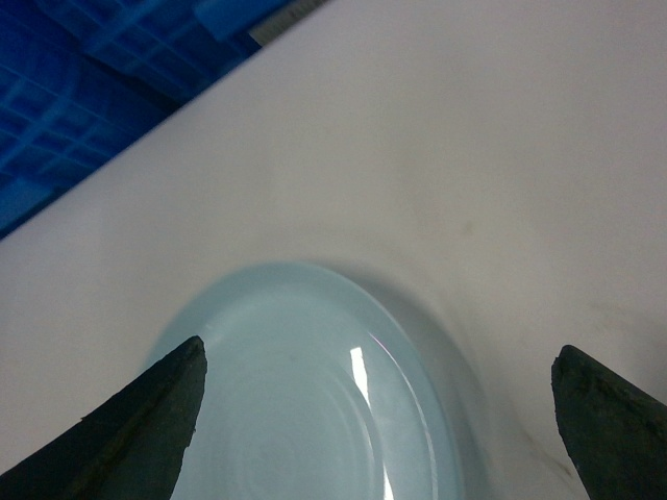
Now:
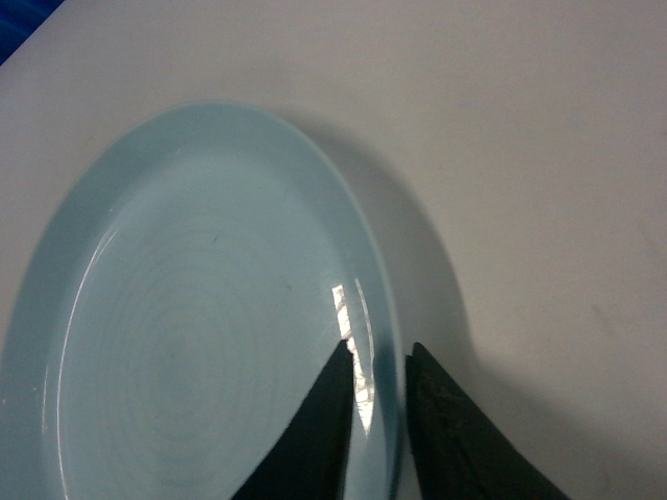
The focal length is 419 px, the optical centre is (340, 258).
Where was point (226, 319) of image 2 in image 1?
[257, 443]
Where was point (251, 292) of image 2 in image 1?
[276, 425]
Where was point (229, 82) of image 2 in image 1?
[262, 257]
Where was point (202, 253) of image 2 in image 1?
[241, 391]
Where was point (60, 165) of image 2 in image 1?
[126, 293]
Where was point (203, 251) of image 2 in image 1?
[242, 389]
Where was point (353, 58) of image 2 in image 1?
[349, 261]
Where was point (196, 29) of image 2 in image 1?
[238, 208]
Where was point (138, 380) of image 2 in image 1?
[189, 483]
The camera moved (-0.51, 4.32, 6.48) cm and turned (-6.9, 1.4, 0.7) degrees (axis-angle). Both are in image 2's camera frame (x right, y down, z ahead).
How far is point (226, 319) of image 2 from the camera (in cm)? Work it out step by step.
Same point in image 1: (257, 443)
Lens distortion: small
Without the rotation = (257, 443) rotated by (6.9, -1.4, -0.7) degrees = (252, 387)
Shift in y = 387 - 319 = 68 px
Pixels from centre = 387 - 258 = 129 px
Depth = (focal length · move down - pixels from centre · move ahead) / shift = (419 · 4.32 - 129 · 6.48) / 68 = (1810.08 - 835.92) / 68 = 974.16 / 68 = 14.3 cm
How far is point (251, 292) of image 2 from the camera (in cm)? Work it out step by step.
Same point in image 1: (276, 425)
Lens distortion: small
Without the rotation = (276, 425) rotated by (6.9, -1.4, -0.7) degrees = (270, 370)
Shift in y = 370 - 292 = 78 px
Pixels from centre = 370 - 258 = 112 px
Depth = (focal length · move down - pixels from centre · move ahead) / shift = (419 · 4.32 - 112 · 6.48) / 78 = (1810.08 - 725.76) / 78 = 1084.32 / 78 = 13.9 cm
